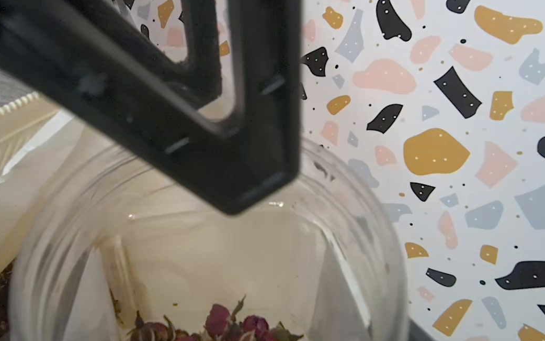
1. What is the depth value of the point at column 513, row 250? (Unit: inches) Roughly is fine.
17 in
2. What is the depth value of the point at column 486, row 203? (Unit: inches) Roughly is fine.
18 in
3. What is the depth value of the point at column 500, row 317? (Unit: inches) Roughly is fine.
18 in
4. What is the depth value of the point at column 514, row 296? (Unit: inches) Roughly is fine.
18 in
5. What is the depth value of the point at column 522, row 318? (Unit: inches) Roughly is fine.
18 in
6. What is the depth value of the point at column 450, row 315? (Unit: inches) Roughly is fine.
19 in
